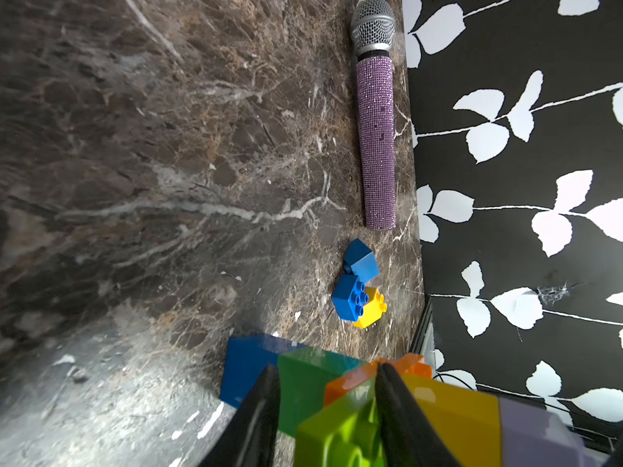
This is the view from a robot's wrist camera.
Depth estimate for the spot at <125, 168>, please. About 11.7cm
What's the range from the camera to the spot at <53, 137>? About 9.8cm
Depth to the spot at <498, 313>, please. About 63.2cm
